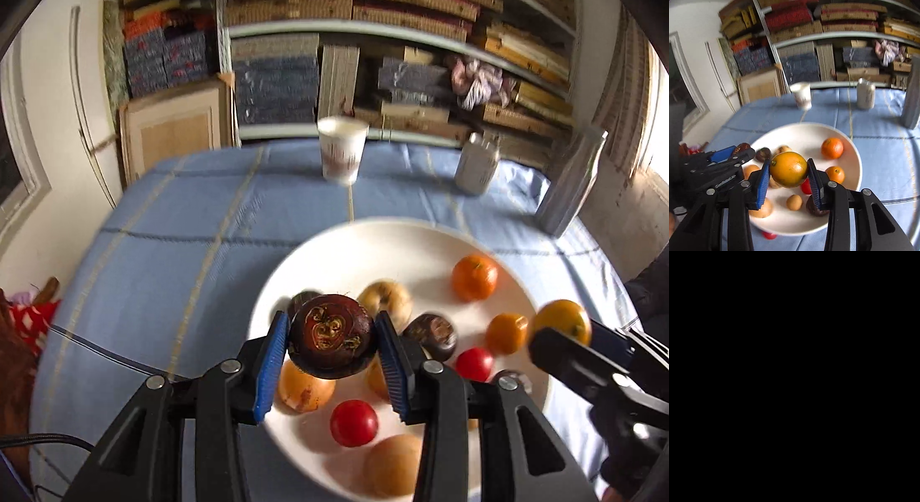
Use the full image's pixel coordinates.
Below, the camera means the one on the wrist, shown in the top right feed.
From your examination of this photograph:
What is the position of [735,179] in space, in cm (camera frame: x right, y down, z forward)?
(-6.5, 5.9, 11.0)

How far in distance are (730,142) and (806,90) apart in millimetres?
333

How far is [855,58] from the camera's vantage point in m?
0.91

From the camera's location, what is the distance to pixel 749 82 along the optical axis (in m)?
1.32

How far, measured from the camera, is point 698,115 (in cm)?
101.5

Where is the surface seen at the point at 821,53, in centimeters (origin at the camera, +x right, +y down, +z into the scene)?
(27.2, -72.7, 102.2)

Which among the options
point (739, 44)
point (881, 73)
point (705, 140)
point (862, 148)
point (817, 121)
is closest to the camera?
point (862, 148)

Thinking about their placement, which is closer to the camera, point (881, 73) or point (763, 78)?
point (881, 73)

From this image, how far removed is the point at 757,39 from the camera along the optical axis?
1.27 m

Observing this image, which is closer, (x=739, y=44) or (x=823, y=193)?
(x=823, y=193)

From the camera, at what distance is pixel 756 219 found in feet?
0.47

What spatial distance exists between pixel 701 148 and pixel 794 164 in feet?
2.51

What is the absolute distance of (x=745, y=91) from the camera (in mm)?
1385

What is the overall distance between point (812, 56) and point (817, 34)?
0.25 meters

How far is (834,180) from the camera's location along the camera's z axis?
168 mm

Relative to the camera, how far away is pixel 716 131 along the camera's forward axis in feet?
3.89

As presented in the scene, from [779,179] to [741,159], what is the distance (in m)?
0.08
